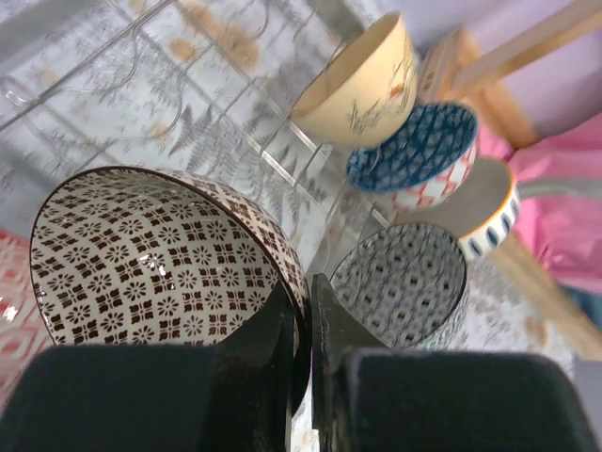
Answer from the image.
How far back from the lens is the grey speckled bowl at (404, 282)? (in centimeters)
Around 26.2 cm.

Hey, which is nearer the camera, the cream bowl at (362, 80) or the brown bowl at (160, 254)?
The brown bowl is closer to the camera.

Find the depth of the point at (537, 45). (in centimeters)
Looks like 37.0 cm.

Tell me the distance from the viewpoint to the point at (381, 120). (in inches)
I'd say 10.5 in.

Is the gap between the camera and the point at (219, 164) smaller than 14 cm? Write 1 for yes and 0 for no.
0

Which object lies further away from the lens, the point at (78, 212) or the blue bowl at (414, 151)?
The blue bowl at (414, 151).

